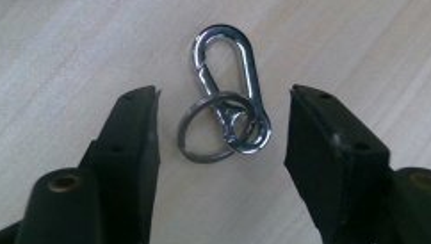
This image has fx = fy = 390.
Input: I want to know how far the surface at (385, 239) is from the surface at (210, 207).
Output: 80 mm
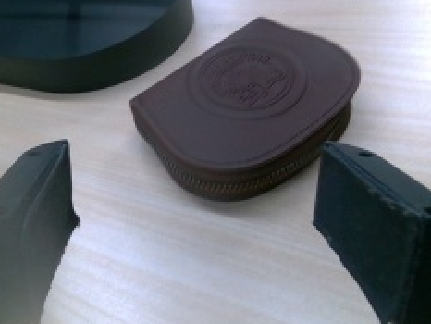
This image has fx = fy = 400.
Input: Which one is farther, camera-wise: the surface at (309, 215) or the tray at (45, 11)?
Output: the tray at (45, 11)
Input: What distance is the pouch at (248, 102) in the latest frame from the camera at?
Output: 198 mm
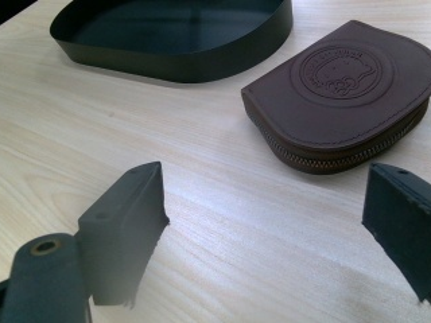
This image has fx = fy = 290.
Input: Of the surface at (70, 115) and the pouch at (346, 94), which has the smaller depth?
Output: the pouch at (346, 94)
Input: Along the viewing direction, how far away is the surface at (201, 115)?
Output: 227 mm
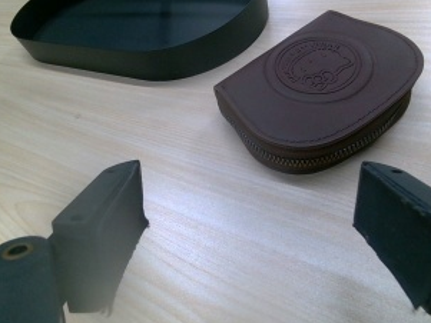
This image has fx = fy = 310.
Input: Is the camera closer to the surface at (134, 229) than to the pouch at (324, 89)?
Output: yep
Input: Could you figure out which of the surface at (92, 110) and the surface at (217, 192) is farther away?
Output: the surface at (92, 110)
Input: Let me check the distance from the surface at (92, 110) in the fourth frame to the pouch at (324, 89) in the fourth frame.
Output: 183 mm
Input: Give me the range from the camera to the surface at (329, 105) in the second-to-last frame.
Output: 161 mm
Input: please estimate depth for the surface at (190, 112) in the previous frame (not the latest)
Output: 233 mm
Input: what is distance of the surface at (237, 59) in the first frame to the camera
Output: 148 mm
